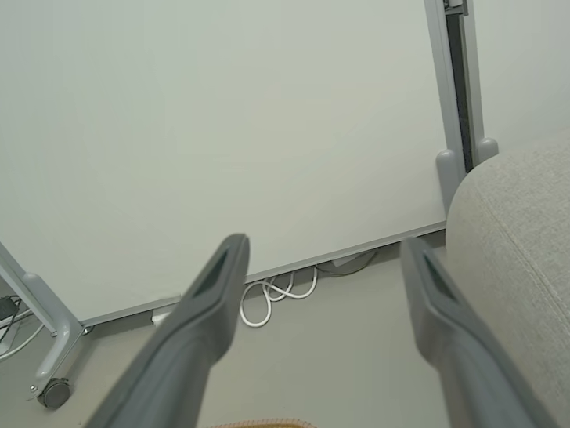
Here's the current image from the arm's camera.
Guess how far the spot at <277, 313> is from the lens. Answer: Around 86.7 centimeters
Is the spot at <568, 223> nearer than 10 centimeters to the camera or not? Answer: No
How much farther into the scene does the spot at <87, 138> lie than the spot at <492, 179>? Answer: Around 34.5 centimeters
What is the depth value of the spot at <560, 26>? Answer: Around 59.8 centimeters
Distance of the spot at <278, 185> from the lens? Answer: Around 78.0 centimeters
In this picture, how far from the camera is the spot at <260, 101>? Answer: Around 70.1 centimeters
